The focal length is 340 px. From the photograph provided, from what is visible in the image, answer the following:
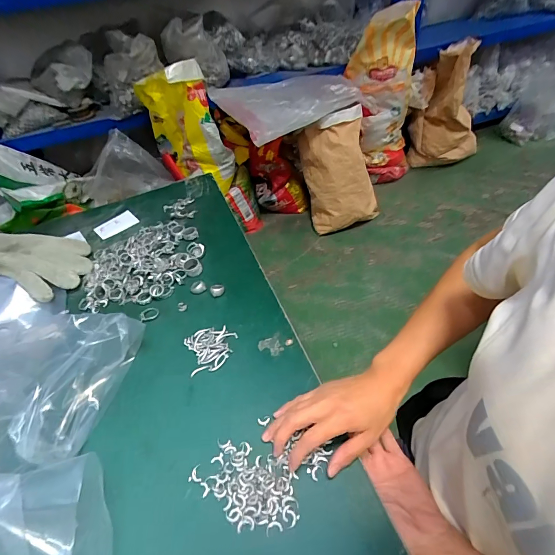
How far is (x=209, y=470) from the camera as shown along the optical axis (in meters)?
0.360

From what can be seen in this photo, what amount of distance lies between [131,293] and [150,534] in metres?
0.322

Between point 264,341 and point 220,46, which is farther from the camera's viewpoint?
point 220,46

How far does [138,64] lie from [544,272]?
162.6 cm

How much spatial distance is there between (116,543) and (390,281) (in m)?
1.306

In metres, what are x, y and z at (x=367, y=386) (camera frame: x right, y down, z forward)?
(0.097, 0.117, 0.365)

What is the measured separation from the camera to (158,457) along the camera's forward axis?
375 millimetres

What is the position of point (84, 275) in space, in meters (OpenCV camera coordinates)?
(-0.320, -0.003, 0.572)

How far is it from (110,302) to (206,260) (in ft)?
0.526

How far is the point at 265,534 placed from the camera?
31.8 centimetres

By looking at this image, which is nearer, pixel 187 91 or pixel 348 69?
pixel 187 91

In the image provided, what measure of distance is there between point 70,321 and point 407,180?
6.246 ft

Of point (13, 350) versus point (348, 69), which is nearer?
point (13, 350)

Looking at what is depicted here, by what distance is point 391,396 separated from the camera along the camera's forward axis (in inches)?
14.15

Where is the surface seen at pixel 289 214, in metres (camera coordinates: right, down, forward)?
(0.064, -0.338, 1.845)

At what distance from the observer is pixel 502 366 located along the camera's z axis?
0.226 metres

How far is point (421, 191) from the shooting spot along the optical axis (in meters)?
1.886

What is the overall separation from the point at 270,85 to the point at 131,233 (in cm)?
122.8

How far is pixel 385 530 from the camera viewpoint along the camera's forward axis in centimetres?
31.4

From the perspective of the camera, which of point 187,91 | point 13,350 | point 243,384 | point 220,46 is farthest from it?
point 220,46

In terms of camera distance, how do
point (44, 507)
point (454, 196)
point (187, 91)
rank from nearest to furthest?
point (44, 507) → point (187, 91) → point (454, 196)

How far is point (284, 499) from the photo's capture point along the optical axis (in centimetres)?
33.2

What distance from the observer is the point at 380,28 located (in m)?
1.482
